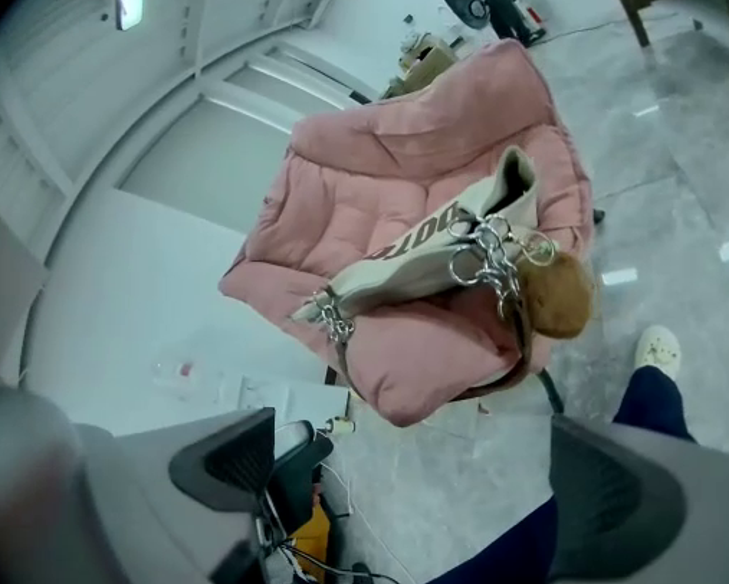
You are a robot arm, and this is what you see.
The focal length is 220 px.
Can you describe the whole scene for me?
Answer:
A pink cushioned chair stands on a shiny grey tiled floor next to a white wall, with a cream bag with silver rings and a fuzzy brown ball-like charm lying on it. Two dark-tipped gripper jaws reach in from the bottom, and a person's leg in dark trousers and a pale shoe is on the right. Cables and a few other items lie on the floor, with more things in the background.
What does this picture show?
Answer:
It shows a cream bag with metal rings resting on a padded pink chair, seen from above a gripper's two jaws.
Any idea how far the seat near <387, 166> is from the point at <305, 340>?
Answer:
19.8 in.
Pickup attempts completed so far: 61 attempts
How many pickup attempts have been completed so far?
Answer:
61 attempts have been completed so far.
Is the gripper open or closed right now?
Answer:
The gripper is open.
